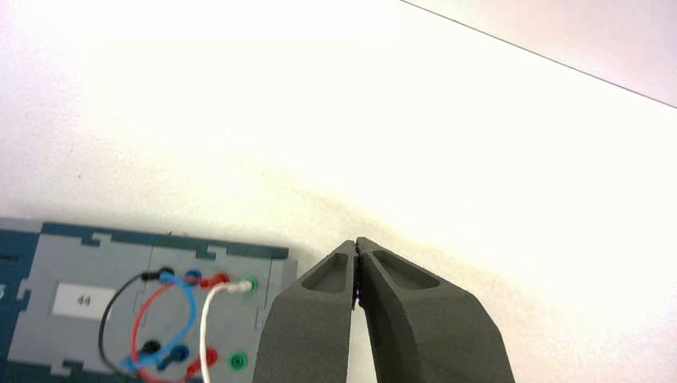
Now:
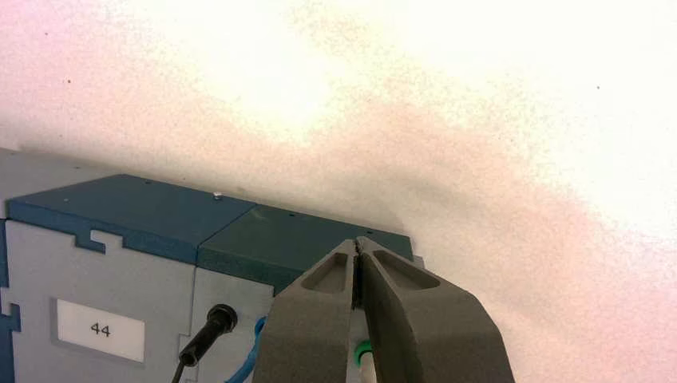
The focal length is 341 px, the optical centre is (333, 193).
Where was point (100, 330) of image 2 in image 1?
[84, 301]
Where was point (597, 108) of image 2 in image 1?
[381, 170]
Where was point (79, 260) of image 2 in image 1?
[82, 253]
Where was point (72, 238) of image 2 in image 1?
[80, 239]
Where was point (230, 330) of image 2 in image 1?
[169, 282]
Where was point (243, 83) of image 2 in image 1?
[190, 170]
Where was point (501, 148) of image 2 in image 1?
[337, 194]
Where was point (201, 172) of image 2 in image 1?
[159, 225]
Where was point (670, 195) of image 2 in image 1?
[428, 212]
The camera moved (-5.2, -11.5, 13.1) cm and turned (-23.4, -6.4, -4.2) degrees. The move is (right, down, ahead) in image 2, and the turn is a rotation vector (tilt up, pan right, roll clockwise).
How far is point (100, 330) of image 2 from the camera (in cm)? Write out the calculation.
In image 1: (84, 301)
Lens distortion: small
Corrected for the turn = (84, 301) rotated by (23.4, 6.4, 4.2) degrees = (143, 141)
Disparity in y = 141 - 330 = -189 px
Pixels from centre = 141 - 193 = -52 px
Depth = (focal length * move down - pixels from centre * move ahead) / disparity = (341 * (-11.5) - (-52) * 13.1) / (-189) = (-3921.5 - (-681.2)) / (-189) = -3240.3 / (-189) = 17.1 cm
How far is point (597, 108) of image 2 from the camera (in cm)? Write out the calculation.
In image 1: (381, 170)
Lens distortion: small
Corrected for the turn = (381, 170) rotated by (23.4, 6.4, 4.2) degrees = (437, 21)
Disparity in x = 437 - 597 = -160 px
Pixels from centre = 437 - 333 = 104 px
Depth = (focal length * move right - pixels from centre * move ahead) / disparity = (341 * (-5.2) - 104 * 13.1) / (-160) = (-1773.2 - 1362.4) / (-160) = -3135.6 / (-160) = 19.6 cm
